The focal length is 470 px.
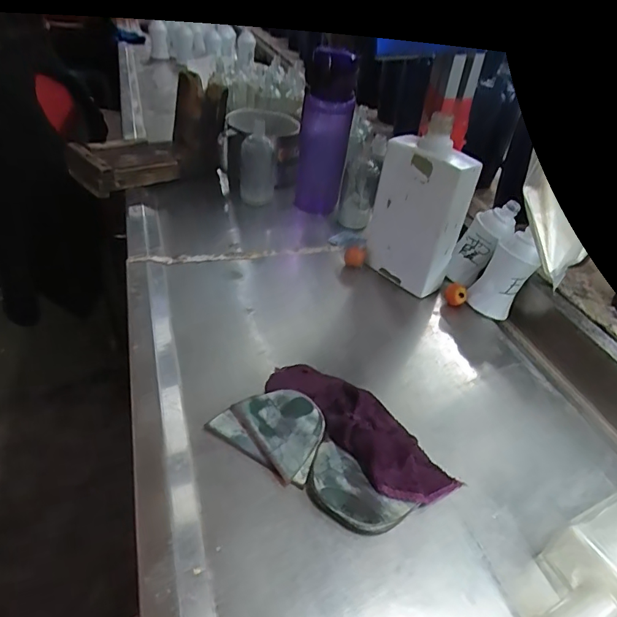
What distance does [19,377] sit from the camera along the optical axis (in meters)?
1.364

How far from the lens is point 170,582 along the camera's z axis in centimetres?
30.0

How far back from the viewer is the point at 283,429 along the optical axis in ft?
1.288

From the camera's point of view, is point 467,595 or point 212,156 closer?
point 467,595

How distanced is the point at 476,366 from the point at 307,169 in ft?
1.242

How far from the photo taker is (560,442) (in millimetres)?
437

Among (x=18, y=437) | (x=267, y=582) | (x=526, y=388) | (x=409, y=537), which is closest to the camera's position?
(x=267, y=582)

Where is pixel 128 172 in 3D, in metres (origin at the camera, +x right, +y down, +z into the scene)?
(-0.271, -0.205, 0.701)

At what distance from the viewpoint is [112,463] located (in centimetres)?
100.9

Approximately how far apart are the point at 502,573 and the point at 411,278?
0.348m

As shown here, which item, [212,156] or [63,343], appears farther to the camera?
[63,343]

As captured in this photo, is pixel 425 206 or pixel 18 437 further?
pixel 18 437

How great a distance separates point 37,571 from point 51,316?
62.4 centimetres

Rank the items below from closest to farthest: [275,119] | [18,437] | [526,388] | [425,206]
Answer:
[526,388] → [425,206] → [275,119] → [18,437]

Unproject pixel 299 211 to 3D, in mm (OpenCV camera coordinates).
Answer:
(-14, -152, 736)

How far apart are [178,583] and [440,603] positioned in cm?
17.5

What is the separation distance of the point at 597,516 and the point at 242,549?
252 mm

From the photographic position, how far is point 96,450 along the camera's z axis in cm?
104.0

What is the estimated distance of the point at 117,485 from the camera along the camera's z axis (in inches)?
38.18

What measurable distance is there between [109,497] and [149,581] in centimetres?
75.6

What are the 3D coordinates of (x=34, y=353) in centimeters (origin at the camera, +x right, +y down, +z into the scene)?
(-76.0, 12.5, 129.4)

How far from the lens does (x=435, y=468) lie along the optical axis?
39.2cm

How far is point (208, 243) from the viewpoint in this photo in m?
0.741
